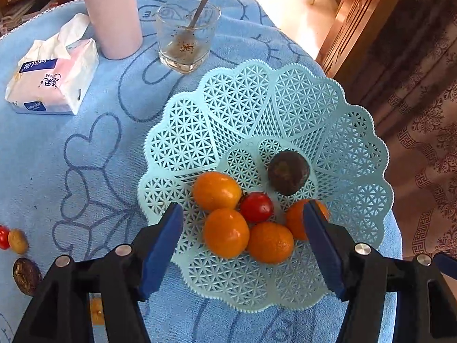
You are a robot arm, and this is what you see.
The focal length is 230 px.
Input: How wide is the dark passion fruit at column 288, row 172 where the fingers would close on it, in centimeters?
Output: 3.7cm.
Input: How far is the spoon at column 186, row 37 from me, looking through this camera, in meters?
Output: 0.211m.
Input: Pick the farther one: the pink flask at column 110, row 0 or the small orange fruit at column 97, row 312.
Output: The pink flask.
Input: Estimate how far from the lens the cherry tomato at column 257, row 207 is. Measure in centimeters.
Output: 17.9cm.
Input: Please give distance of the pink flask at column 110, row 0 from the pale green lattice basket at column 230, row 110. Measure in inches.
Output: 7.4in.
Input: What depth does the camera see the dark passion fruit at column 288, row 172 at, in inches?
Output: 7.6in.
